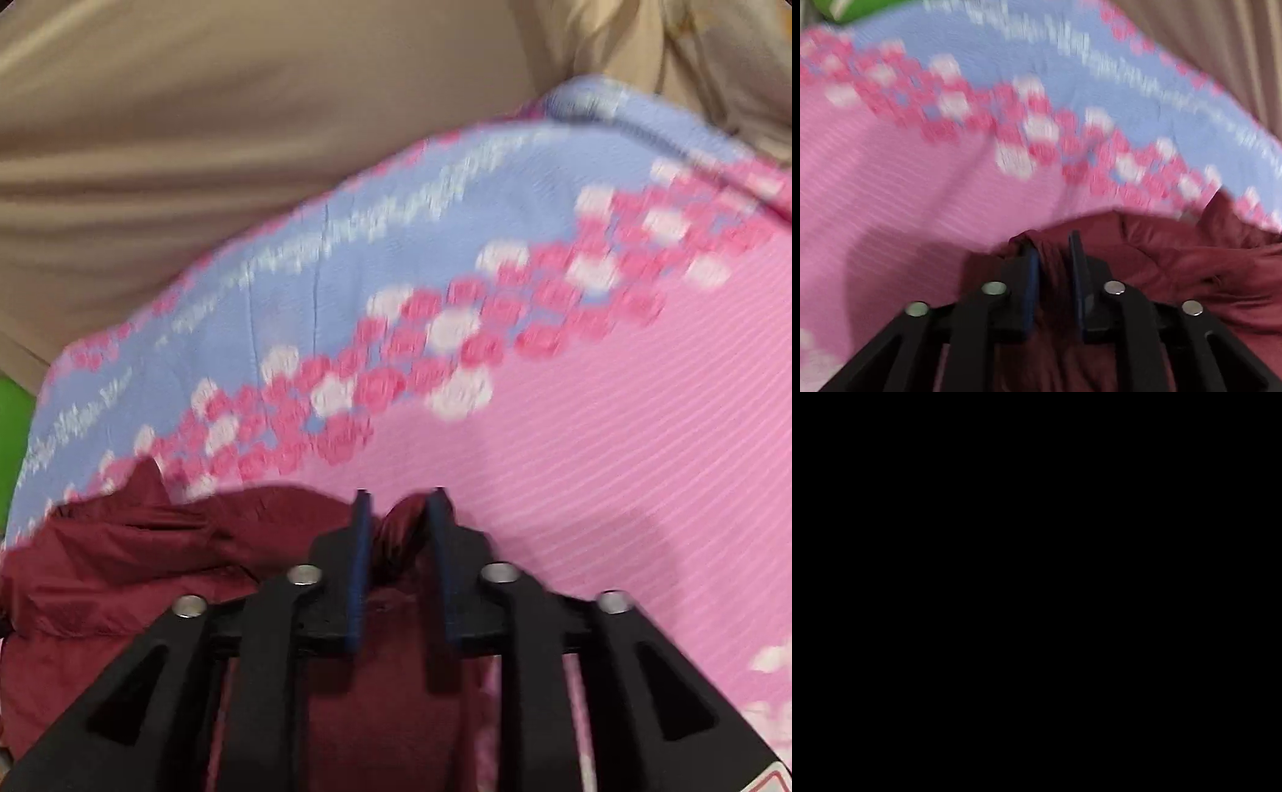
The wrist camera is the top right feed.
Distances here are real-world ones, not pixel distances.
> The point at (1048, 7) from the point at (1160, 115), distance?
Approximately 24 centimeters
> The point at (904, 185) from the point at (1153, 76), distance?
Approximately 43 centimeters
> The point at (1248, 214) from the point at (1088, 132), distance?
Approximately 30 centimeters
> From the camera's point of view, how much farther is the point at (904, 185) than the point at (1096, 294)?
Approximately 8 centimeters
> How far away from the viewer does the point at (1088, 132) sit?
Approximately 26 centimeters
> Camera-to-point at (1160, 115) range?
Approximately 33 centimeters
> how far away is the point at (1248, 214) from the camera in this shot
Approximately 31 centimeters
